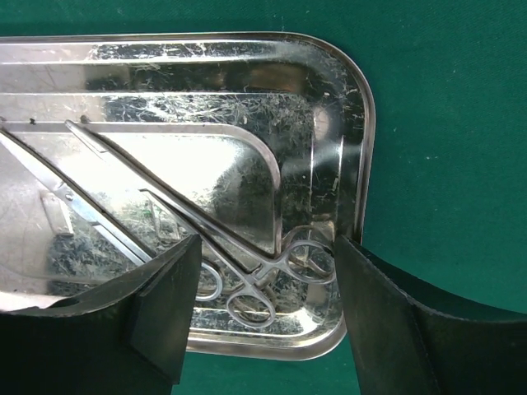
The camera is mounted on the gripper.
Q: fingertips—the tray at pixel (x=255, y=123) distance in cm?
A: It's 5.3cm.
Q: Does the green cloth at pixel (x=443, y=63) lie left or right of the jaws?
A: Right, that's it.
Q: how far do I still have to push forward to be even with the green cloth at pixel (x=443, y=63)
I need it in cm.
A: Approximately 3.3cm.
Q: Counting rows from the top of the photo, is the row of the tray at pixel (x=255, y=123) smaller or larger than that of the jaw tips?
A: The row number is smaller for the tray at pixel (x=255, y=123).
